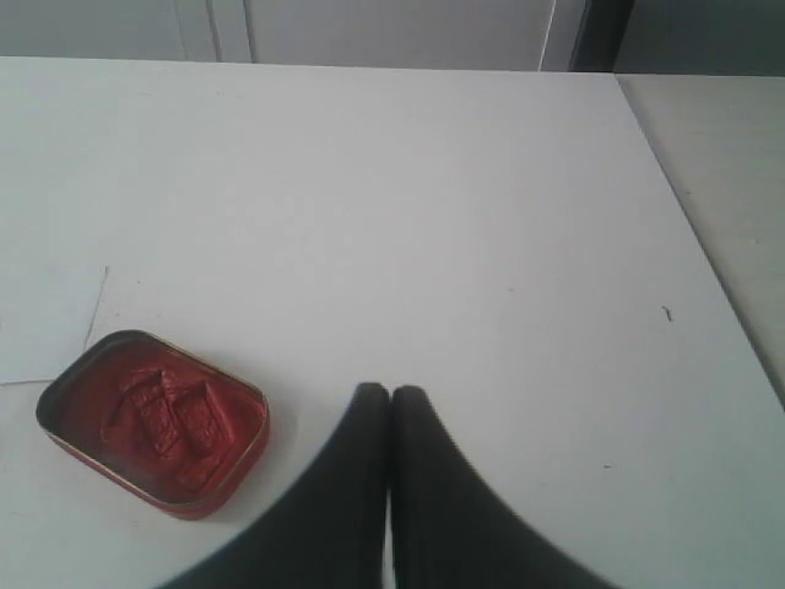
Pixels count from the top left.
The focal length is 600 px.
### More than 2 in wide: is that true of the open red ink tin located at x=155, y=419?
Yes.

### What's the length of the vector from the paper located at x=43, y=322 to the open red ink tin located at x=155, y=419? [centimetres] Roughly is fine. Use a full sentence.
The distance separating the paper located at x=43, y=322 and the open red ink tin located at x=155, y=419 is roughly 14 cm.

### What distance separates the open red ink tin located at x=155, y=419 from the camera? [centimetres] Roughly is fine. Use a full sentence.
The estimated depth of the open red ink tin located at x=155, y=419 from the camera is 37 cm.

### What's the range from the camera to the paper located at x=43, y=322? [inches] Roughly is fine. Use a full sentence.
From the lens, the paper located at x=43, y=322 is about 17 in away.

